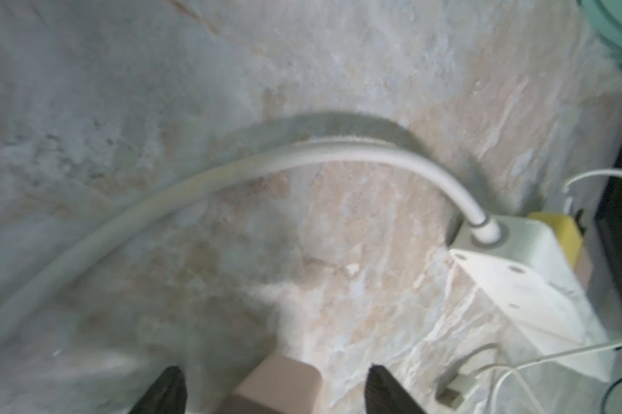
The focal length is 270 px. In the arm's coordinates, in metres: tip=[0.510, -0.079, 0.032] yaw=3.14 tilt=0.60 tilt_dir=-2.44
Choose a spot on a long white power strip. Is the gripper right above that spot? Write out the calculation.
Long white power strip: at (520, 269)
Going straight down, the gripper lands at: (251, 350)
Gap right in the picture: about 0.136 m
Gap up in the picture: about 0.024 m
Picture right, in the arm's axes = (cos(yaw), sin(yaw)) = (cos(3.14), sin(3.14)) = (-1.000, 0.002)
Picture up, in the arm's axes = (-sin(yaw), cos(yaw)) = (-0.002, -1.000)
Move = gap right * picture right + gap up * picture up = 0.136 * (-1.000, 0.002) + 0.024 * (-0.002, -1.000) = (-0.136, -0.024) m
New position = tip + move = (0.510, -0.079) + (-0.136, -0.024) = (0.374, -0.103) m
Length of the move = sqrt((-0.136)^2 + (-0.024)^2) = 0.138 m
Lined up (within 0.02 m)? 0.138 >= 0.02, so no
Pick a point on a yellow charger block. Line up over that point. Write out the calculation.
Yellow charger block: at (560, 223)
Going straight down, the gripper lands at: (251, 350)
Gap right in the picture: about 0.222 m
Gap up in the picture: about 0.041 m
Picture right, in the arm's axes = (cos(yaw), sin(yaw)) = (cos(3.14), sin(3.14)) = (-1.000, 0.002)
Picture up, in the arm's axes = (-sin(yaw), cos(yaw)) = (-0.002, -1.000)
Move = gap right * picture right + gap up * picture up = 0.222 * (-1.000, 0.002) + 0.041 * (-0.002, -1.000) = (-0.222, -0.041) m
New position = tip + move = (0.510, -0.079) + (-0.222, -0.041) = (0.288, -0.120) m
Length of the move = sqrt((-0.222)^2 + (-0.041)^2) = 0.226 m
Already lined up (within 0.02 m)? 0.226 >= 0.02, so no
